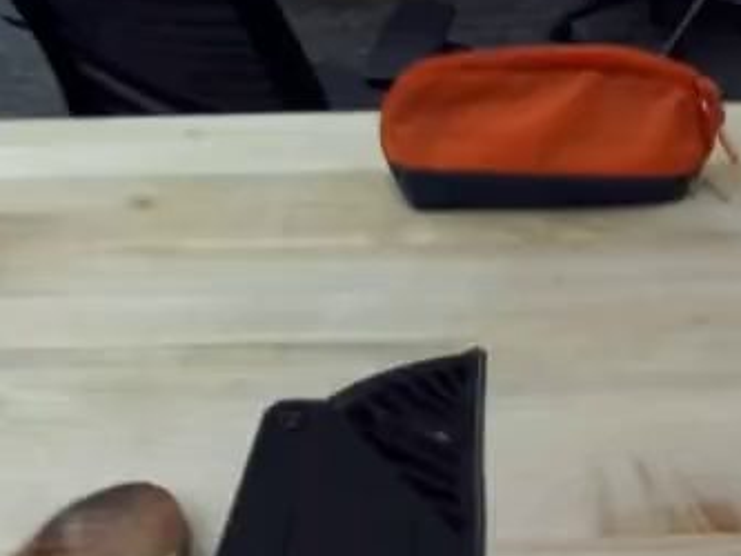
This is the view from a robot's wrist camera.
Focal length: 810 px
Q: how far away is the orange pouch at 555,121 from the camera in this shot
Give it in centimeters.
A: 55.4 centimeters
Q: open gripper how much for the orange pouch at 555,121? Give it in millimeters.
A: 111 millimeters
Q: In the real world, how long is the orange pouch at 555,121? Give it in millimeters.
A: 239 millimeters
